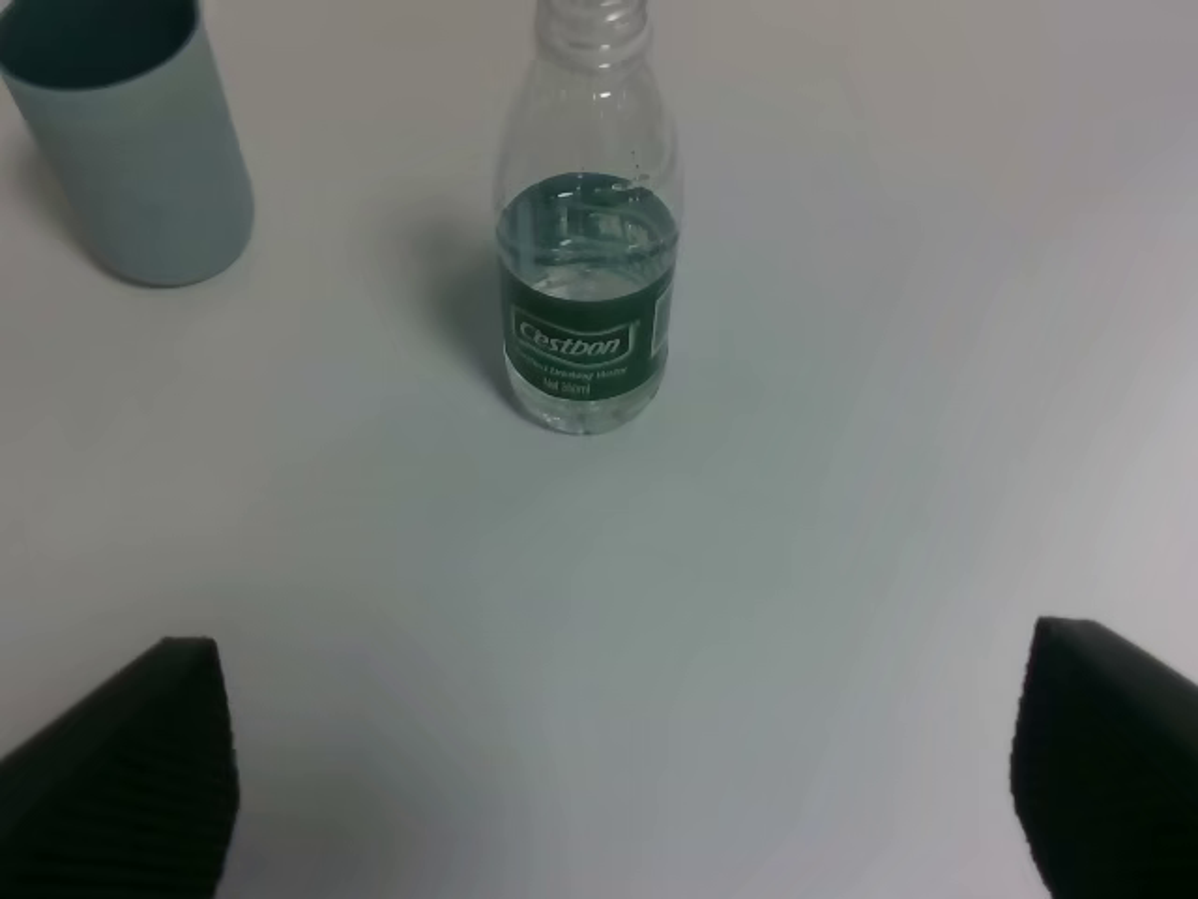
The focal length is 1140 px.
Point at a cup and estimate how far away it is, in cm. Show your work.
Location: (133, 162)
Edge pixels: (46, 158), (227, 106)
Size in the image = sqrt((227 - 46)^2 + (158 - 106)^2) = 188 px
Real size: about 6.4 cm
Distance = focal length * real size / size in the image = 1140 * 6.4 / 188 = 38.8 cm
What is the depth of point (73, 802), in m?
0.087
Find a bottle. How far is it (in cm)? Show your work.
Location: (586, 283)
Edge pixels: (496, 217), (680, 217)
Size in the image = 680 - 496 = 184 px
Real size: about 5.7 cm
Distance = focal length * real size / size in the image = 1140 * 5.7 / 184 = 35.3 cm
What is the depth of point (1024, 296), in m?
0.479
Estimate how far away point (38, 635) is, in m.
0.368
